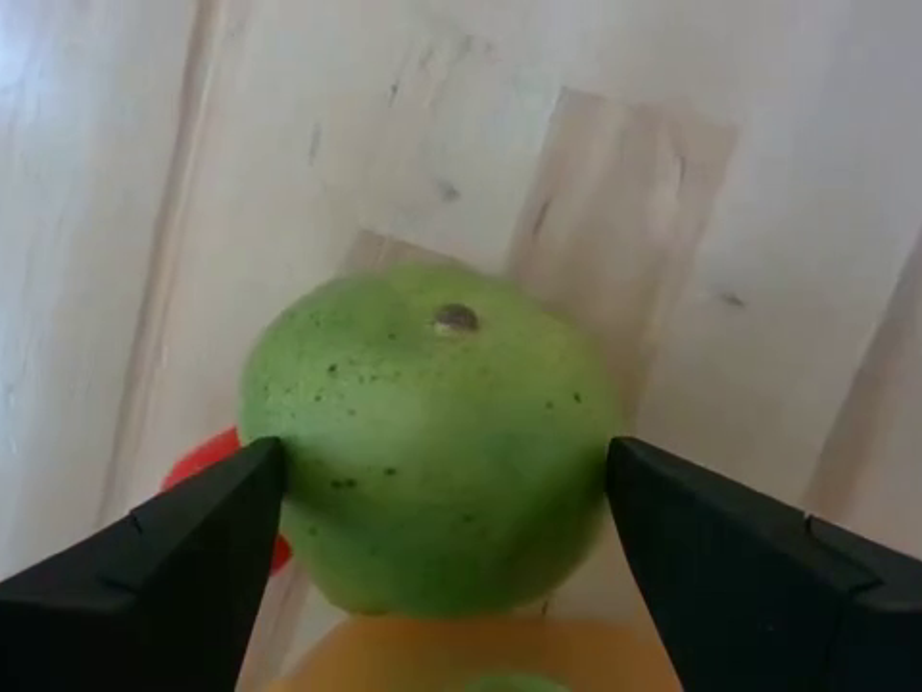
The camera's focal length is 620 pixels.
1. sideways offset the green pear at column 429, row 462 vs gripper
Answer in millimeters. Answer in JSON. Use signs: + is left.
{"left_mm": 5}
